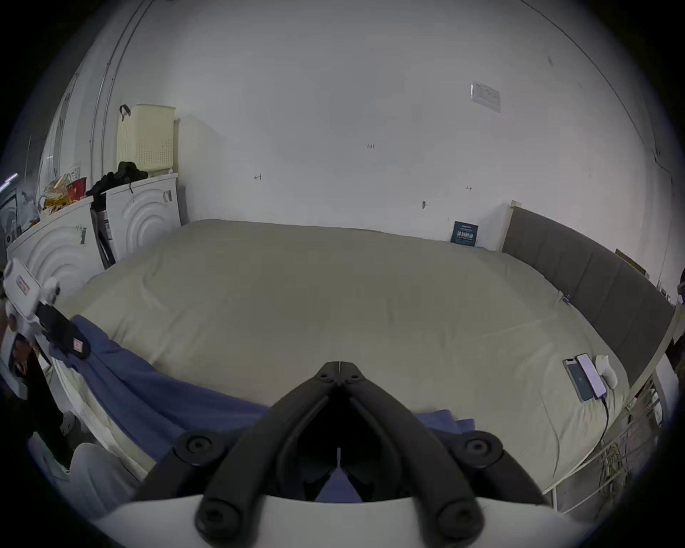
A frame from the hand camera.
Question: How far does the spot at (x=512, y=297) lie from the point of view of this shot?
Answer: 21.0in

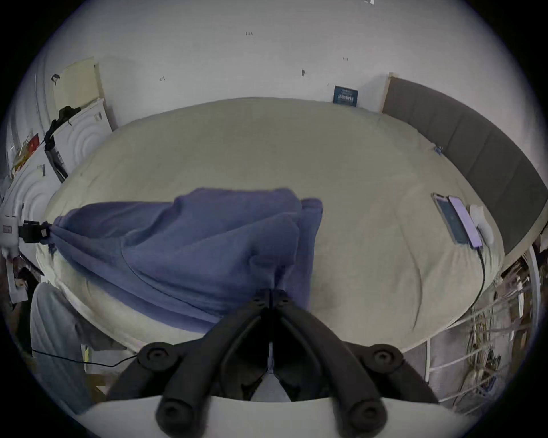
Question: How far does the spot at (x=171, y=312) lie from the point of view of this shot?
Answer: 5.2in

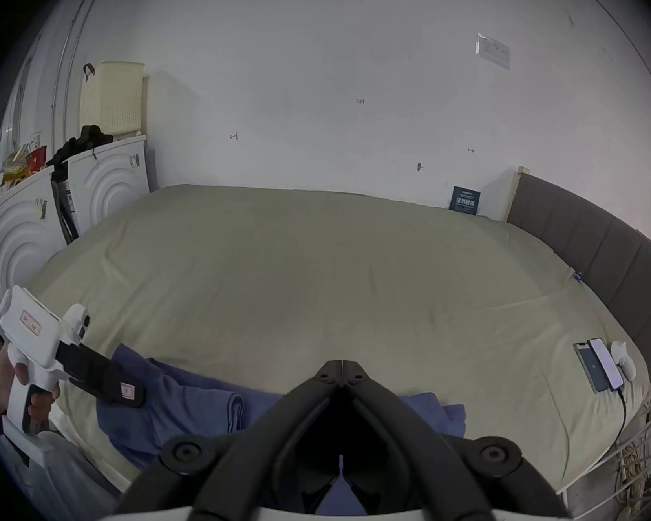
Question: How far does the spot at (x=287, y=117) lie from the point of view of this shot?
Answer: 37.5in

